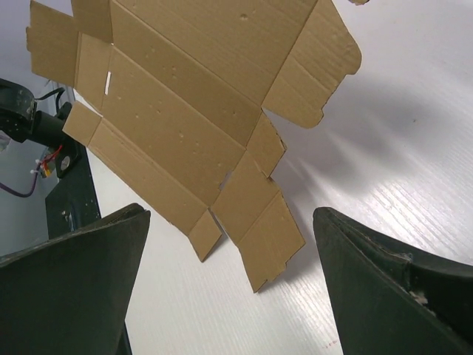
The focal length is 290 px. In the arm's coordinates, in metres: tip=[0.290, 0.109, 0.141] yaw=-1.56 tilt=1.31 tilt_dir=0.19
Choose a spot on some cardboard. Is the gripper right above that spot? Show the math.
Cardboard: pixel (178, 77)
Where the gripper would land: (297, 239)
Gap right in the image ≈ -0.075 m
Gap up in the image ≈ 0.141 m
Image right, in the arm's axes = (cos(yaw), sin(yaw)) = (cos(-1.56), sin(-1.56)) = (0.011, -1.000)
Image up, in the arm's axes = (-sin(yaw), cos(yaw)) = (1.000, 0.011)
Move = gap right · image right + gap up · image up = -0.075 · (0.011, -1.000) + 0.141 · (1.000, 0.011) = (0.140, 0.077) m
New position = tip + move = (0.290, 0.109) + (0.140, 0.077) = (0.430, 0.186) m
Distance to move = √(0.140² + 0.077²) = 0.160 m
Lined up (within 0.02 m)? 0.160 ≥ 0.02, so no
